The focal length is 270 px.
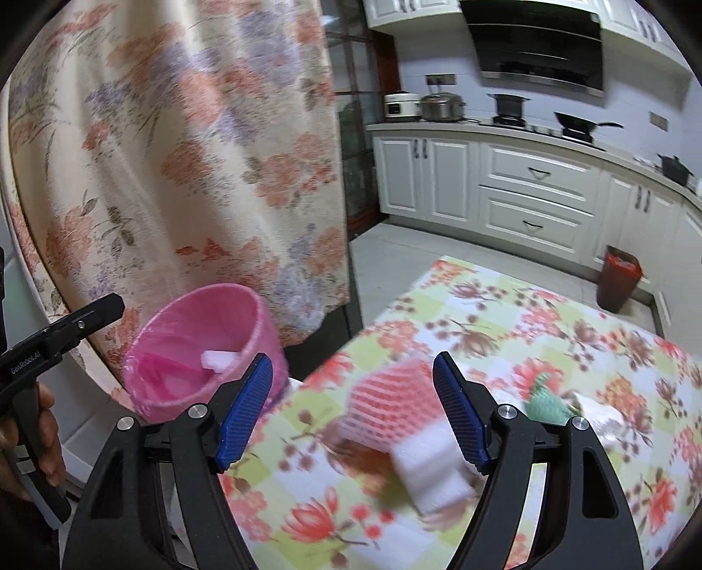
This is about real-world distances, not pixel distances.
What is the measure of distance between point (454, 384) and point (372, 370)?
252mm

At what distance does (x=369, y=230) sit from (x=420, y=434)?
200.1 centimetres

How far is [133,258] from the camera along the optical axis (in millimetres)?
330

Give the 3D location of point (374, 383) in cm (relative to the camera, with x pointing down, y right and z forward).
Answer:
(8.6, 1.9, 23.6)

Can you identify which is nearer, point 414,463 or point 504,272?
point 414,463

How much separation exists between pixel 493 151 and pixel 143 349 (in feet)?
5.595

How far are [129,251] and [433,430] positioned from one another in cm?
47.4

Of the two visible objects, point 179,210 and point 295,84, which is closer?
point 179,210

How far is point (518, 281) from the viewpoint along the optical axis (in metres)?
0.422

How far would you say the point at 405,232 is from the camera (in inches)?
77.83

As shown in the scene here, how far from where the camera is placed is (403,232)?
77.95 inches

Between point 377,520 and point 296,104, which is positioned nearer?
point 377,520

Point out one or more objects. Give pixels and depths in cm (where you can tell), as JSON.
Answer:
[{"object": "green net", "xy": [546, 406]}, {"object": "pink foam net", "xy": [391, 404]}, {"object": "flowered counter", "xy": [549, 316], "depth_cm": 34.4}, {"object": "full red-brown bin", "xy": [619, 283]}, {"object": "white foam block", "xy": [432, 478], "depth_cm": 17.8}]

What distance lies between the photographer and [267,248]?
495 mm

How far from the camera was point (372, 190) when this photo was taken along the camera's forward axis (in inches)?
85.49

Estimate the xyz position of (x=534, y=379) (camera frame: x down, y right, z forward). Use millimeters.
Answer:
(112, 228, 270)

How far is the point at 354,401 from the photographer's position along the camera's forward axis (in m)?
0.238

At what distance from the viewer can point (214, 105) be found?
1.071 feet
